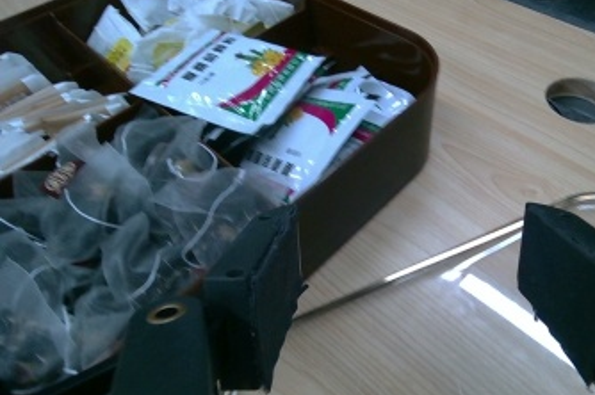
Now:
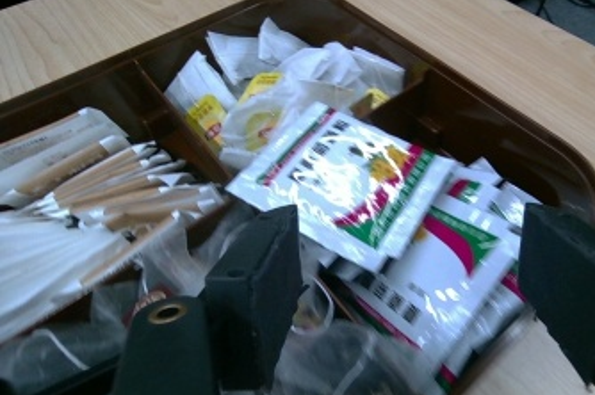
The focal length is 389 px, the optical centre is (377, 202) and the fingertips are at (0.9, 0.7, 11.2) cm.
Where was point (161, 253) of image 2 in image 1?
[74, 142]
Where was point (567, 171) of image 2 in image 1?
[418, 58]
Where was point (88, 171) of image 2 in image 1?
[11, 107]
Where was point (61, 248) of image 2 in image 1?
out of view
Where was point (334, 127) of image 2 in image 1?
[223, 42]
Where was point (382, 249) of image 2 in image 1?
[259, 121]
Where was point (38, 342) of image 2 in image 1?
out of view
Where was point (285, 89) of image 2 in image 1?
[186, 24]
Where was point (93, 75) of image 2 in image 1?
[10, 27]
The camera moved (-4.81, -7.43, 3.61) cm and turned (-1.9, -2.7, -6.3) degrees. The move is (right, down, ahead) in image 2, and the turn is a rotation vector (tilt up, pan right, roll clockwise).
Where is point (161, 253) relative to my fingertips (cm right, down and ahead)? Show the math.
Same point in image 1: (74, 142)
Lens distortion: small
Without the rotation = (74, 142) rotated by (1.9, 2.7, 6.3) degrees = (109, 100)
Disparity in y = 100 - 253 = -153 px
Pixels from centre = 100 - 202 = -102 px
Depth = (focal length * move down - pixels from centre * move ahead) / disparity = (389 * (-7.43) - (-102) * 3.61) / (-153) = (-2890.27 - (-368.22)) / (-153) = -2522.05 / (-153) = 16.5 cm
Right of the camera = (x - centre x) * depth / focal length = (161 - 377) * 16.5 / 389 = -9.2 cm
Down from the camera = (y - centre y) * depth / focal length = (253 - 202) * 16.5 / 389 = 2.2 cm
From the fingertips = (right, down, depth) - fingertips = (-9.2, 2.2, 16.5) - (0.9, 0.7, 11.2) = (-10.1, 1.5, 5.3) cm
Would closing now pinch that exact spot? no
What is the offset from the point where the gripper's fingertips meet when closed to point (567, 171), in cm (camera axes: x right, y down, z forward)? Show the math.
Same point in image 1: (418, 58)
Lens distortion: small
Without the rotation = (418, 58) rotated by (1.9, 2.7, 6.3) degrees = (454, 49)
Disparity in y = 49 - 171 = -122 px
Pixels from centre = 49 - 202 = -153 px
Depth = (focal length * move down - pixels from centre * move ahead) / disparity = (389 * (-7.43) - (-153) * 3.61) / (-122) = (-2890.27 - (-552.33)) / (-122) = -2337.94 / (-122) = 19.2 cm
Right of the camera = (x - centre x) * depth / focal length = (567 - 377) * 19.2 / 389 = 9.4 cm
Down from the camera = (y - centre y) * depth / focal length = (171 - 202) * 19.2 / 389 = -1.5 cm
From the fingertips = (right, down, depth) - fingertips = (9.4, -1.5, 19.2) - (0.9, 0.7, 11.2) = (8.5, -2.2, 8.0) cm
Would closing now pinch that exact spot? no
